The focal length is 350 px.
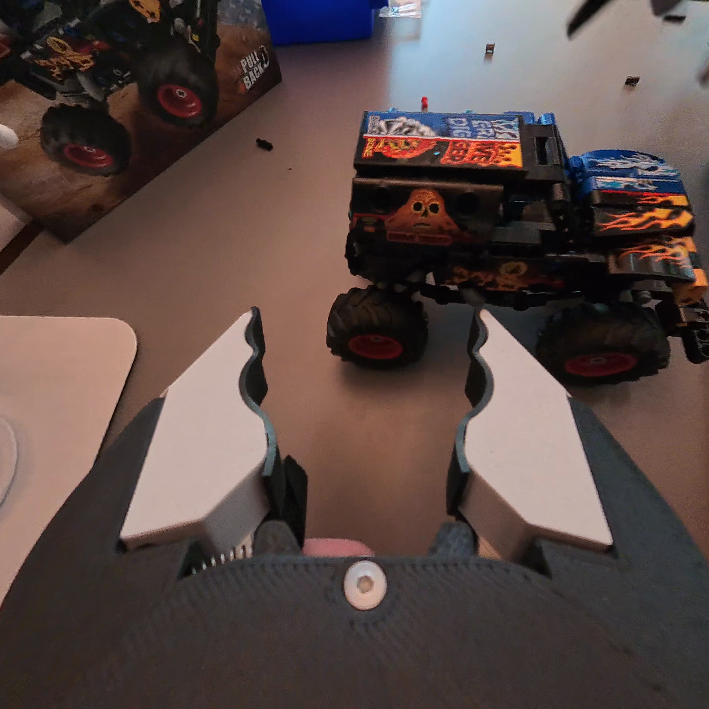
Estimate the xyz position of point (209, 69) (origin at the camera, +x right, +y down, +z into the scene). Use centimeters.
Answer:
(-12.3, -24.6, 29.5)

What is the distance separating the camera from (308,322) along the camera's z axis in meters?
0.23

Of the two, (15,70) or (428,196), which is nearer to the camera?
(428,196)

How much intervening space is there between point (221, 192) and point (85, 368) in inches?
6.71

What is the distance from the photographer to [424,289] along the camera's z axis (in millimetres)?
172

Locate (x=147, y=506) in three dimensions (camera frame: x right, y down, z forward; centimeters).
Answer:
(-3.8, 2.8, 6.6)

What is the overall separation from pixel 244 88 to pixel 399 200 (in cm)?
30.5

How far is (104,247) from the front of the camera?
283mm

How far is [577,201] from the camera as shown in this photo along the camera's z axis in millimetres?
146

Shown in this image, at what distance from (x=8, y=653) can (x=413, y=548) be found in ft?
0.51

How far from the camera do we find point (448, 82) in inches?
12.65

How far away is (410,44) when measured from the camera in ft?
1.16

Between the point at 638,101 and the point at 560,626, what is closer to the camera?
the point at 560,626

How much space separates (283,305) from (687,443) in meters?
0.25

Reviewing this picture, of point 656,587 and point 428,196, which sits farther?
point 428,196

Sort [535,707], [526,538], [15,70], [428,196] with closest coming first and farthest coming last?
[535,707], [526,538], [428,196], [15,70]

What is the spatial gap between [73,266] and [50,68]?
0.13 metres

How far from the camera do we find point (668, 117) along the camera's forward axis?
0.27 meters

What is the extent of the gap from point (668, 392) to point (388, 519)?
0.17 m

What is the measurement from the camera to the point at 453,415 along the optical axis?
0.646 feet

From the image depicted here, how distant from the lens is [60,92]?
0.23 meters

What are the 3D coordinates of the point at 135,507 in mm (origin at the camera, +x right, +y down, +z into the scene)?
(-40, 28, 66)

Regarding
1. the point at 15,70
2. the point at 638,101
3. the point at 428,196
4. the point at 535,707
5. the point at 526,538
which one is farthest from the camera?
the point at 638,101
